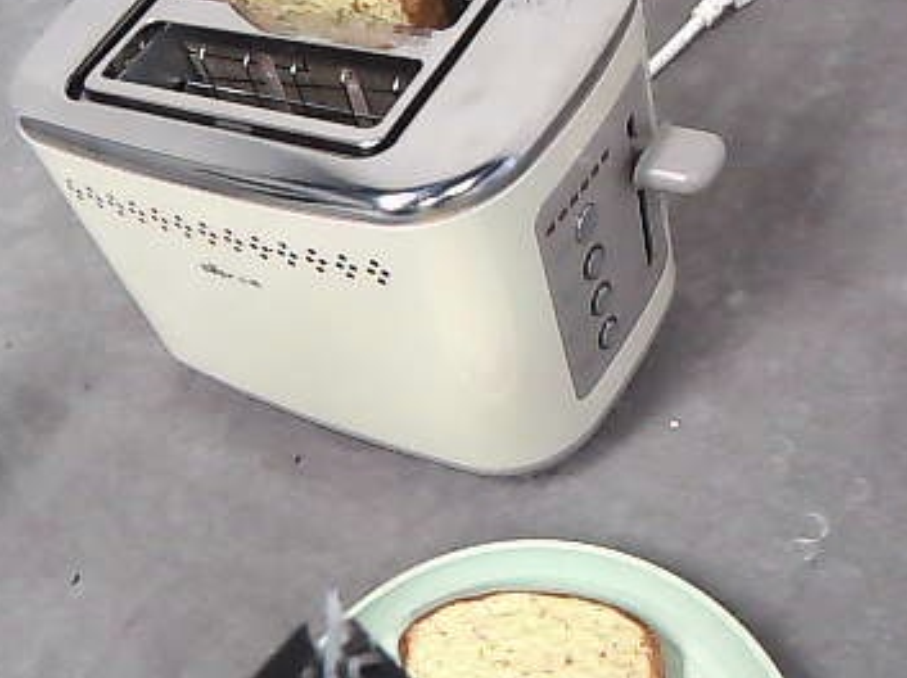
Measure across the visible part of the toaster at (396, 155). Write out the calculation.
Physical span: about 29.3 cm
Edge pixels: (50, 25), (671, 258)
Span in pixels = sqrt((671 - 50)^2 + (258 - 25)^2) = 663 px
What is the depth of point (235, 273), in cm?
47.6
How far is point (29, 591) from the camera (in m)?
0.57
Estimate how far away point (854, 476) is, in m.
0.47
